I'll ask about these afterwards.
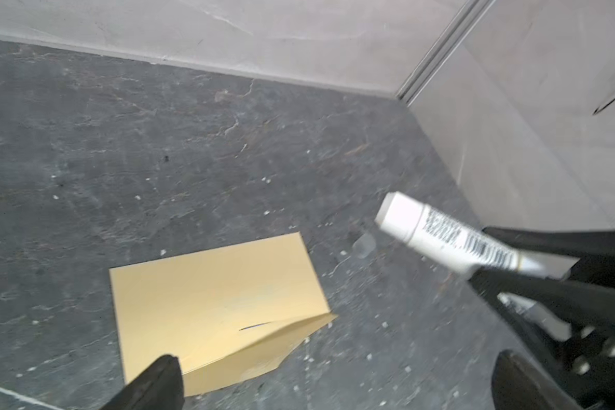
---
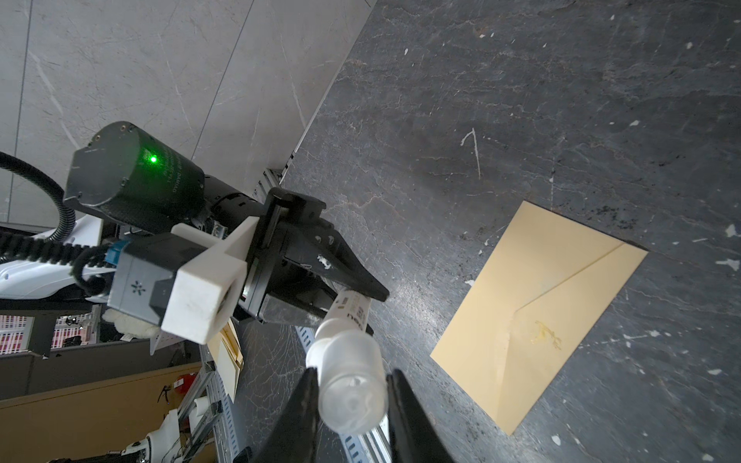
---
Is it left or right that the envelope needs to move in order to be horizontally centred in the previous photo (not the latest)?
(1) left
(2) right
2

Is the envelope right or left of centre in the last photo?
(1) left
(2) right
2

